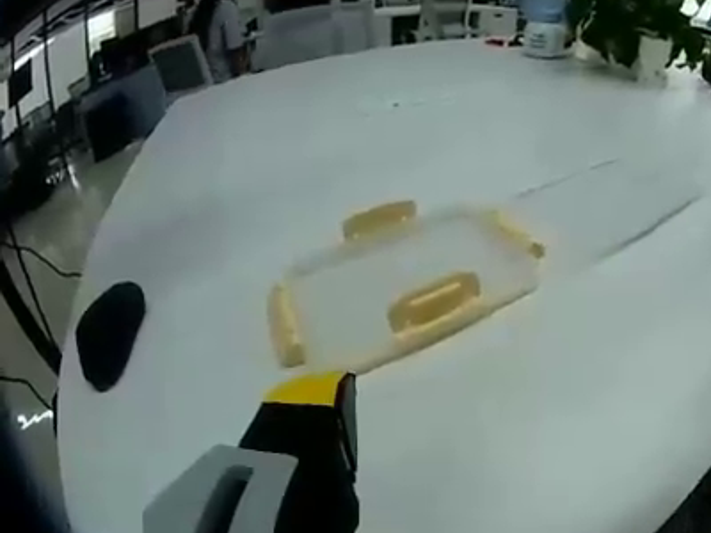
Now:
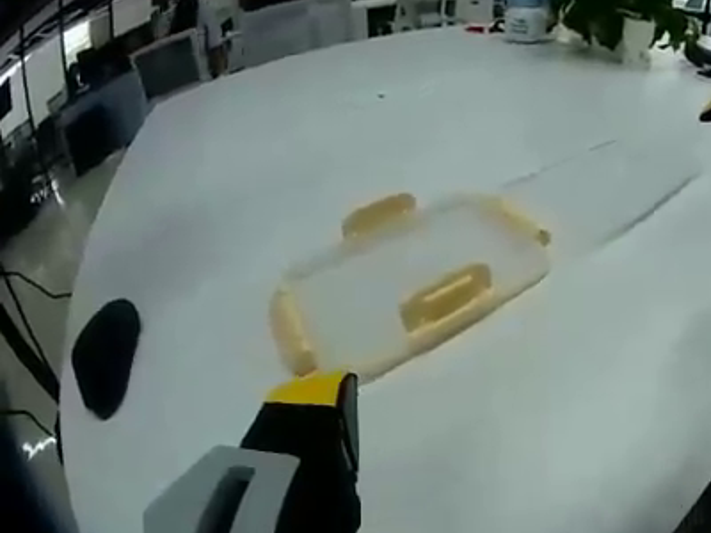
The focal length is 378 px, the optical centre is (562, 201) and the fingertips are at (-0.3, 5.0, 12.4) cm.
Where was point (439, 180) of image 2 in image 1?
[445, 187]
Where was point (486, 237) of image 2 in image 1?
[481, 247]
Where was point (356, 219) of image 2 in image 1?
[355, 222]
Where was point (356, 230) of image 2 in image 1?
[357, 232]
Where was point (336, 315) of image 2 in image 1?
[330, 312]
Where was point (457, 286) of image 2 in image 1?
[444, 293]
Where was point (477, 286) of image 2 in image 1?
[465, 294]
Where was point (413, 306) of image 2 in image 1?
[399, 308]
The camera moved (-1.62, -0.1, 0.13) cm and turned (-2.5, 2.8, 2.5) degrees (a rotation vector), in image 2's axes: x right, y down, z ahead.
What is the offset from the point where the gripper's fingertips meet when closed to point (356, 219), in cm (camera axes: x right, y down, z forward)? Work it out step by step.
In image 1: (355, 222)
Lens distortion: large, but it has little effect on this depth
Without the rotation = (355, 222) rotated by (2.5, -2.8, -2.5) degrees = (332, 216)
Disparity in x = 332 − 356 = -24 px
Pixels from centre = 332 − 562 = -230 px
Depth = (focal length × move right − pixels from centre × move ahead) / disparity = (378 × (-1.62) − (-230) × 0.13) / (-24) = (-612.36 − (-29.9)) / (-24) = -582.46 / (-24) = 24.3 cm
Right of the camera ≈ -14.9 cm
Down from the camera ≈ 1.3 cm
From the fingertips = (right, down, depth) − fingertips = (-14.9, 1.3, 24.3) − (-0.3, 5.0, 12.4) = (-14.6, -3.7, 11.9) cm
Would closing now pinch that exact spot? no
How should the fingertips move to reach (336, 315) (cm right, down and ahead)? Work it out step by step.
In image 1: (330, 312)
Lens distortion: too large to triangulate
Estimated depth ≈ 20.2 cm
Right of the camera ≈ -14.5 cm
Down from the camera ≈ 7.3 cm
From the fingertips = (right, down, depth) − fingertips = (-14.5, 7.3, 20.2) − (-0.3, 5.0, 12.4) = (-14.2, 2.3, 7.8) cm
Would closing now pinch that exact spot? no
